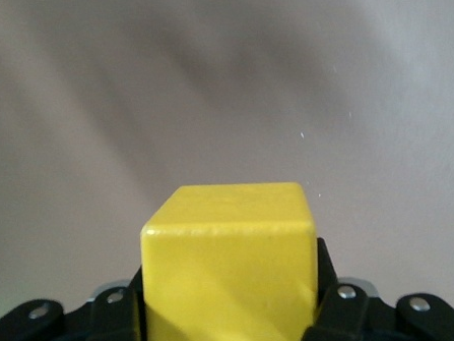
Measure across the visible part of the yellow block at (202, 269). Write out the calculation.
True size ≈ 4.9 cm
Edge pixels: (142, 269), (316, 269)
Apparent size = 316 − 142 = 174 px
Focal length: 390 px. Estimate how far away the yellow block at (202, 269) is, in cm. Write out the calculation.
Depth = focal length × true size ÷ apparent size = 390 × 4.9 ÷ 174 = 11.0 cm
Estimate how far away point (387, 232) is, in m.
0.360
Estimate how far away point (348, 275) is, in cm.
37.4
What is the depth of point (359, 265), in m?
0.370
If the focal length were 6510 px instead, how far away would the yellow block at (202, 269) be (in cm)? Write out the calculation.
Depth = focal length × true size ÷ apparent size = 6510 × 4.9 ÷ 174 = 183.3 cm
